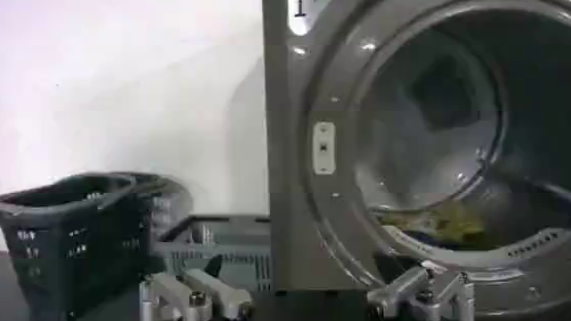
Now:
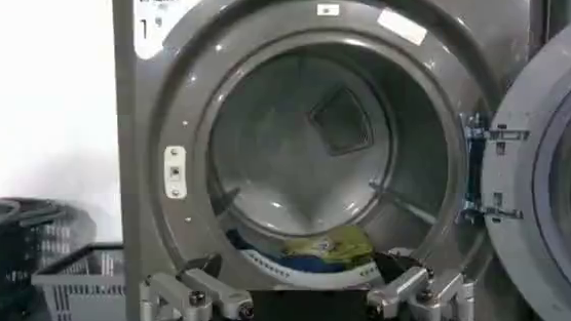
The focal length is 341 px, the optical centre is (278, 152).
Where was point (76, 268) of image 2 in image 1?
[184, 237]
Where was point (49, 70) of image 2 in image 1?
[146, 51]
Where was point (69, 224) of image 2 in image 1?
[170, 196]
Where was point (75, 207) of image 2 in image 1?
[173, 181]
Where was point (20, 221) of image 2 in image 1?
[137, 193]
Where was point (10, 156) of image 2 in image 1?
[116, 134]
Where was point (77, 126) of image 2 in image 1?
[173, 105]
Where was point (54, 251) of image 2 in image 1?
[159, 221]
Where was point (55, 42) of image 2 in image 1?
[151, 24]
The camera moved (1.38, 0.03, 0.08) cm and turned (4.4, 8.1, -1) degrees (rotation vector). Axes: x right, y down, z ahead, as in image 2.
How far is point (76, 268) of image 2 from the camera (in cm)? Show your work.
In image 1: (184, 237)
Lens distortion: small
Without the rotation = (184, 237) rotated by (-4.4, -8.1, 1) degrees = (125, 269)
Shift in x = 125 - 76 = 49 px
Pixels from centre = 125 - 278 = -153 px
Depth = (focal length * move right - pixels from centre * move ahead) / shift = (341 * 1.38 - (-153) * 0.08) / 49 = (470.58 - (-12.24)) / 49 = 482.82 / 49 = 9.9 cm
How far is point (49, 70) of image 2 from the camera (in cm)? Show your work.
In image 1: (146, 51)
Lens distortion: small
Without the rotation = (146, 51) rotated by (-4.4, -8.1, 1) degrees = (92, 70)
Shift in x = 92 - 49 = 43 px
Pixels from centre = 92 - 278 = -186 px
Depth = (focal length * move right - pixels from centre * move ahead) / shift = (341 * 1.38 - (-186) * 0.08) / 43 = (470.58 - (-14.88)) / 43 = 485.46 / 43 = 11.3 cm
